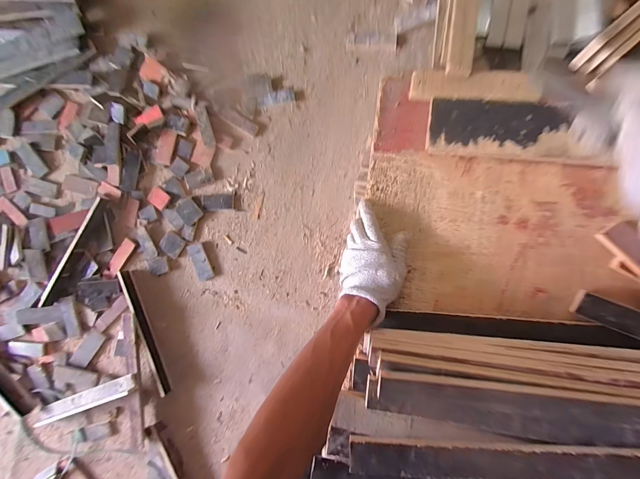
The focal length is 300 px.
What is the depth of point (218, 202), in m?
1.212
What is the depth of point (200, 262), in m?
1.204
